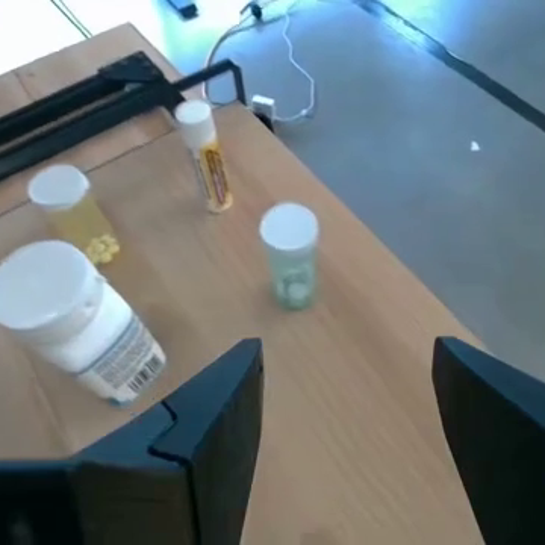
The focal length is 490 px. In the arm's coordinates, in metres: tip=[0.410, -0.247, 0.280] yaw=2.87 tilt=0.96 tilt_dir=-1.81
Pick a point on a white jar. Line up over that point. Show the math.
White jar: pixel (52, 300)
Spot straight below the gripper: (346, 486)
Offset right in the image: about -0.109 m
Offset up in the image: about 0.048 m
Image right, in the arm's axes = (cos(yaw), sin(yaw)) = (cos(2.87), sin(2.87)) = (-0.963, 0.268)
Image up, in the arm's axes = (-sin(yaw), cos(yaw)) = (-0.268, -0.963)
Move = offset right * image right + offset up * image up = -0.109 * (-0.963, 0.268) + 0.048 * (-0.268, -0.963) = (0.092, -0.075) m
Target = tip + move = (0.410, -0.247) + (0.092, -0.075) = (0.502, -0.322) m
Distance to move = sqrt(0.092^2 + (-0.075)^2) = 0.119 m
Lined up already (within 0.02 m)? 0.119 >= 0.02, so no
